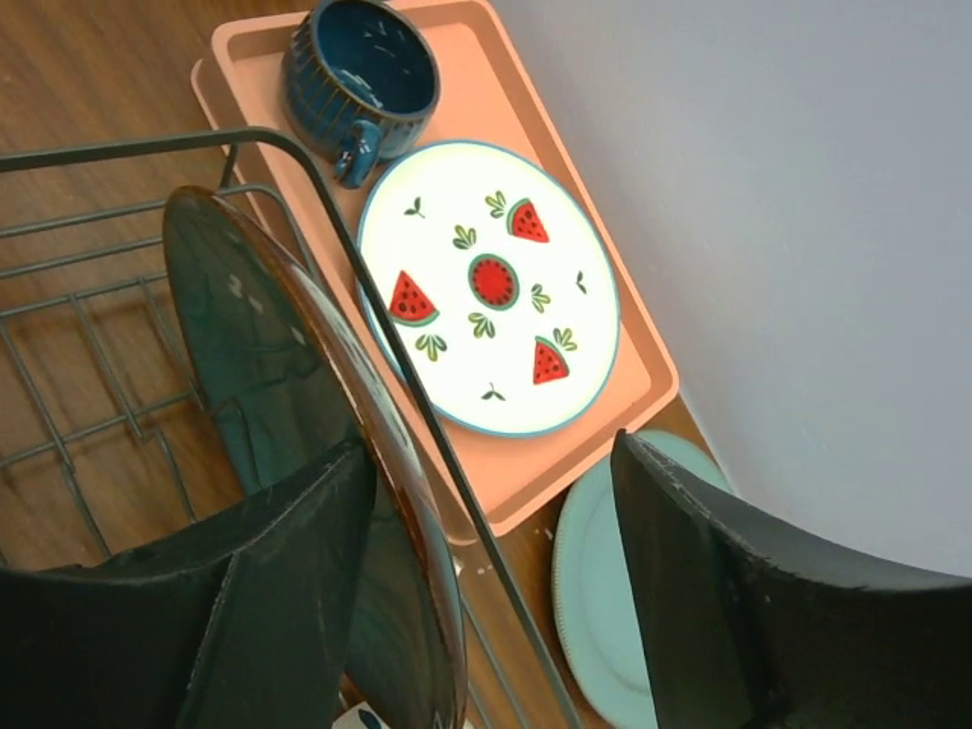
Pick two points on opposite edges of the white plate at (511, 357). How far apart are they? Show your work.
Physical size ≈ 20.3 cm
Opposite edges: (432, 145), (563, 424)
Size in the image = √((563 - 432)² + (424 - 145)²) = 308 px
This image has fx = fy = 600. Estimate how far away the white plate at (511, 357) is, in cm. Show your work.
Depth = focal length · physical size / size in the image = 600 · 20.3 / 308 = 39.5 cm
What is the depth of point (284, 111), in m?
0.347
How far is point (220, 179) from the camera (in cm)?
34.2
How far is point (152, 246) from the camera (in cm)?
31.5
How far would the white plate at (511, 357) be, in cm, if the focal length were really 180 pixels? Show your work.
Depth = focal length · physical size / size in the image = 180 · 20.3 / 308 = 11.9 cm
